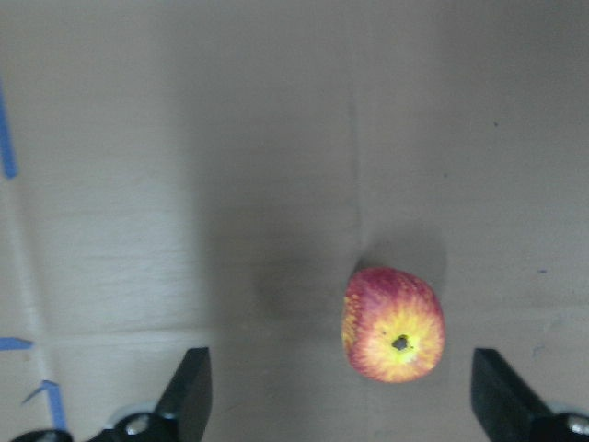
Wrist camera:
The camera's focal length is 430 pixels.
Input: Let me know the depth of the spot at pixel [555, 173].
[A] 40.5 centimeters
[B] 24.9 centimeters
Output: [B]
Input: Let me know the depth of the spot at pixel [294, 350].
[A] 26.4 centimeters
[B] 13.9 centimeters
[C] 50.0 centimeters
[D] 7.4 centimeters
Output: [A]
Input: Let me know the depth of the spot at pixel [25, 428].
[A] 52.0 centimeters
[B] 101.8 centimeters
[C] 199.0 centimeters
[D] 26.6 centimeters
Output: [D]
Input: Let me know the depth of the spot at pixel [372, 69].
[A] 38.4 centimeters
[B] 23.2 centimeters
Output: [B]
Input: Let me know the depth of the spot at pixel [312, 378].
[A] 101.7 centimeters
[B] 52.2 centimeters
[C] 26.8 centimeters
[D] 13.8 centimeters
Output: [C]
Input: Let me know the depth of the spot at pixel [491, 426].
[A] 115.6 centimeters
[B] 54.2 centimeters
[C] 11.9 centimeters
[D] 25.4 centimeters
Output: [C]
